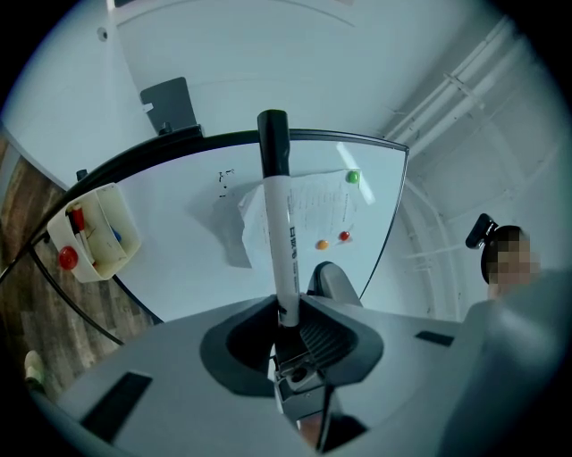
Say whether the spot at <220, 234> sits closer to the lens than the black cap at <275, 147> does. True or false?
False.
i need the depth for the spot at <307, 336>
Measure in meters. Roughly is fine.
0.09 meters.
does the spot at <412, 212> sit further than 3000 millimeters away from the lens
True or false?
False.
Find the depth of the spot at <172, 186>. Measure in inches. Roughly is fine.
7 inches.
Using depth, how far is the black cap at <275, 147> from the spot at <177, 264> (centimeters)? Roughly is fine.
30 centimeters.
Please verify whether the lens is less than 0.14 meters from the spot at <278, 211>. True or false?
True.
